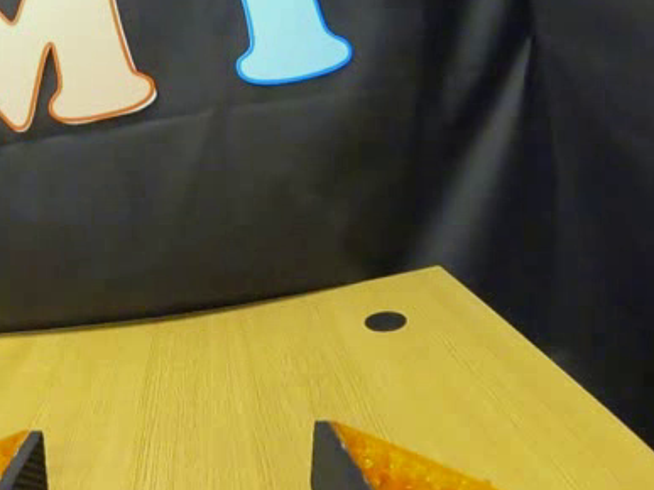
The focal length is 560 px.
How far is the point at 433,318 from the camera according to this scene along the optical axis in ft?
2.319

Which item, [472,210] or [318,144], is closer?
[318,144]

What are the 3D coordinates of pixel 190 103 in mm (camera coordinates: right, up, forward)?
(-179, 216, 693)

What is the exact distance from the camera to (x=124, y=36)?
64.7 centimetres

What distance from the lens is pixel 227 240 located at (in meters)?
0.763

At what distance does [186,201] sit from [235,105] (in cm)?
16.6

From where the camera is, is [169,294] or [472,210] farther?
[472,210]

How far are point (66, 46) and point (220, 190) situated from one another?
31.4cm

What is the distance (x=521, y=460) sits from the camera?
1.397ft

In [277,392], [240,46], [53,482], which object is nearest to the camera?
[53,482]

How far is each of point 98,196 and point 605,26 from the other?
0.798 metres

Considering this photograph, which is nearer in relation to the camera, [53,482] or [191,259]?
[53,482]

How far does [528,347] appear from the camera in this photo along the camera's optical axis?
604 millimetres

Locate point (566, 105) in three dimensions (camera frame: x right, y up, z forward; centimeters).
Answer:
(40.2, 23.6, 79.5)

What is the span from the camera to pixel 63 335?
0.708m

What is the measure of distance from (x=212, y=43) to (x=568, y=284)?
0.732 m

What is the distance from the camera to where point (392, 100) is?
30.43 inches

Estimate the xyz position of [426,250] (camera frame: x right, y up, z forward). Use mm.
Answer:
(163, -13, 873)

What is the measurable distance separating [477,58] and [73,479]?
0.828 metres

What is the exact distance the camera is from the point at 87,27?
0.627 metres

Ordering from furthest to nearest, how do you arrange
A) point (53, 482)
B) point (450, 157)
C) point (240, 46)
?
1. point (450, 157)
2. point (240, 46)
3. point (53, 482)

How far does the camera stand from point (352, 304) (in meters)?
0.766

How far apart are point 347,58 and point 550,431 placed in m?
0.596
